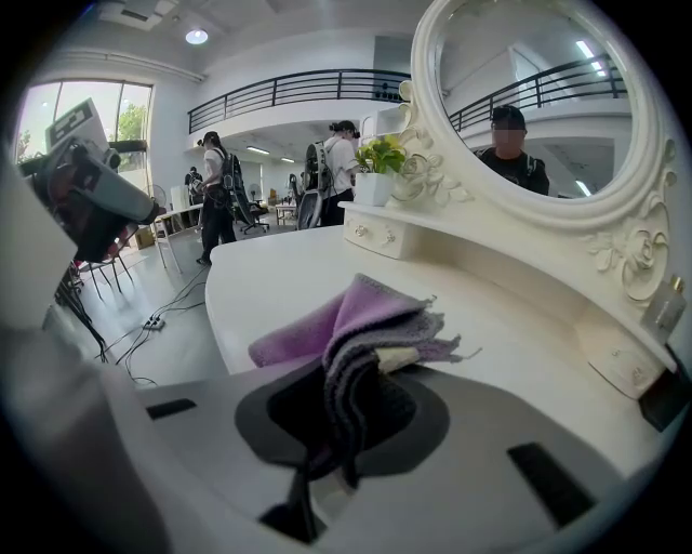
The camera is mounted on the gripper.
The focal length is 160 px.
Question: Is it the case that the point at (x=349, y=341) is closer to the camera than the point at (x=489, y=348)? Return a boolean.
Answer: True

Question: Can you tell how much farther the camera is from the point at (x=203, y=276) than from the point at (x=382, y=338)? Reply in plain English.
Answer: It's 1501 millimeters deeper.

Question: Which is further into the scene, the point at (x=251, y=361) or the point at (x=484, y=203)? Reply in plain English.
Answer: The point at (x=484, y=203), by depth.

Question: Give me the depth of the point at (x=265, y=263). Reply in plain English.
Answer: Maybe 267 millimeters.

